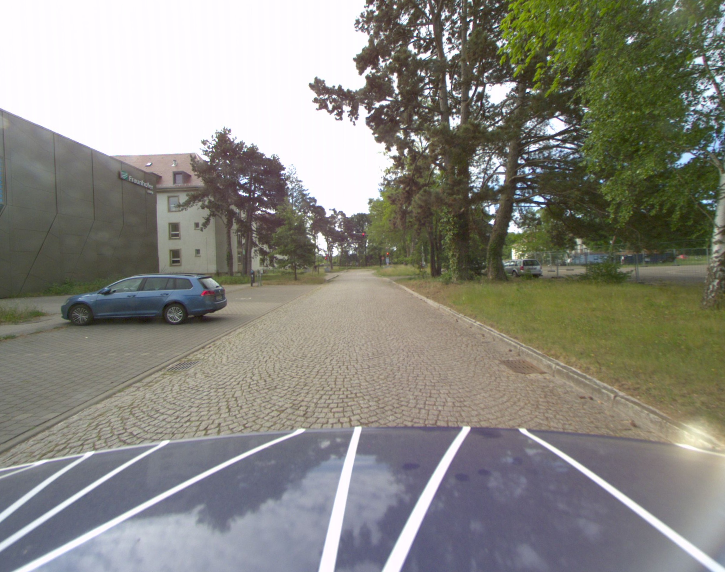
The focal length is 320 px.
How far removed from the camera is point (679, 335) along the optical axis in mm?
5571

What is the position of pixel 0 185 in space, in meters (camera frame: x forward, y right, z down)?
(15.96, -18.52, -5.15)

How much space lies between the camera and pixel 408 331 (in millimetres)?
8003

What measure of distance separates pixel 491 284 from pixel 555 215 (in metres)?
7.03

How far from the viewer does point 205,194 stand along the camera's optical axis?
3601 cm

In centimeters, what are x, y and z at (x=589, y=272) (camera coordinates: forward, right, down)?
(1596, 1123, -70)

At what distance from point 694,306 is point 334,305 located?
10.8m

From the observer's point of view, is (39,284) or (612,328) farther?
(39,284)

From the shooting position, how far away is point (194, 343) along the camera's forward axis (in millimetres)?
7714

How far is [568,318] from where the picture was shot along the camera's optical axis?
731 centimetres

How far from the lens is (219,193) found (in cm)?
4147

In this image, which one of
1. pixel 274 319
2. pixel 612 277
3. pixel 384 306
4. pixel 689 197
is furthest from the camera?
pixel 612 277

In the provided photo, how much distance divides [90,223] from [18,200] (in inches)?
180

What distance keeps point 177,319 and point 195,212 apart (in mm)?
36430

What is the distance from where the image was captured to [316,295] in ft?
60.3

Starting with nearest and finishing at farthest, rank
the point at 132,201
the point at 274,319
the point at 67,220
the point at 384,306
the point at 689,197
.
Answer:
the point at 689,197
the point at 274,319
the point at 384,306
the point at 67,220
the point at 132,201

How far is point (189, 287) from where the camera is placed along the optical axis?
944 centimetres

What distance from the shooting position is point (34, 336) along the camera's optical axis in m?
8.31

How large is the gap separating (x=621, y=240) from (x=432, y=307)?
7756 mm

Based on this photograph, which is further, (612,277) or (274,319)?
(612,277)

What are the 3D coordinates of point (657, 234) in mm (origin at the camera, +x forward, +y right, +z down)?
(11465, 10508, -1851)

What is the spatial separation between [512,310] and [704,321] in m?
3.47

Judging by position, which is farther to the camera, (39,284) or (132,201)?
(132,201)
